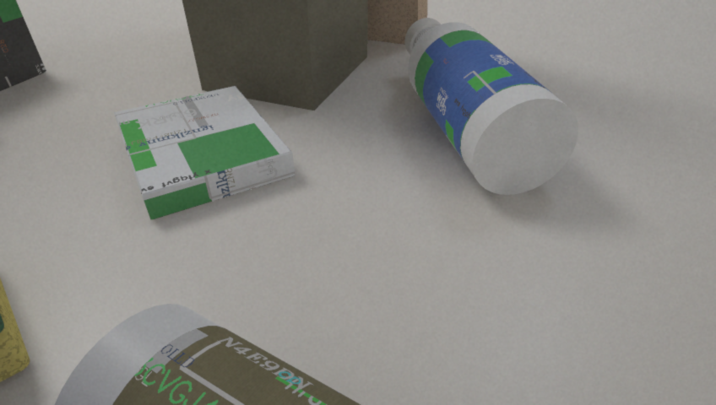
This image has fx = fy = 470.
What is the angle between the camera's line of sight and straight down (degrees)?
Roughly 52°.
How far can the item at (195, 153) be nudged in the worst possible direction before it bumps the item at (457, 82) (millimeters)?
Roughly 82 mm.
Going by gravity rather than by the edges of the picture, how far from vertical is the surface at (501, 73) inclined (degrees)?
Roughly 82°.
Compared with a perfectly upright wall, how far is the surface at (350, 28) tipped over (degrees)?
Roughly 0°.
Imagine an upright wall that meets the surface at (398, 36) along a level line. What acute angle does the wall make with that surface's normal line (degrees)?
Roughly 76°.
